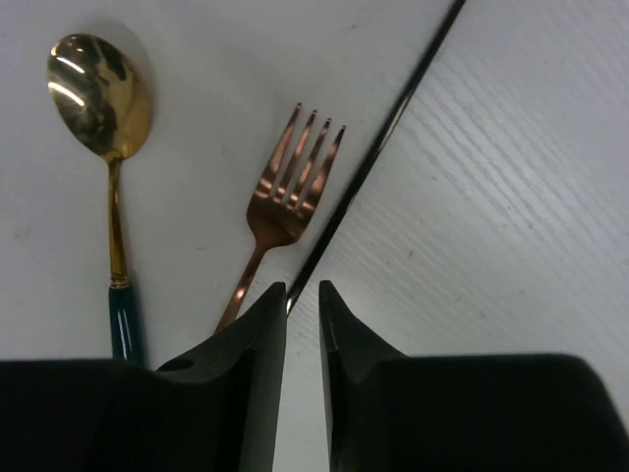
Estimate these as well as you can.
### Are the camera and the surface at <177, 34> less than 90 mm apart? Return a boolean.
False

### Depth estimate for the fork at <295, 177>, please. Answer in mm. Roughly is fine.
161 mm.

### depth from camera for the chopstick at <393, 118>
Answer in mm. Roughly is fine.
152 mm.

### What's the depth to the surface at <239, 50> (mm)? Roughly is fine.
150 mm.

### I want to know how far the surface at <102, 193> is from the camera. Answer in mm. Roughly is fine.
171 mm.

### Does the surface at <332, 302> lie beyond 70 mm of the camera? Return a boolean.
True

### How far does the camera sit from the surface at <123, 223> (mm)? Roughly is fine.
174 mm.

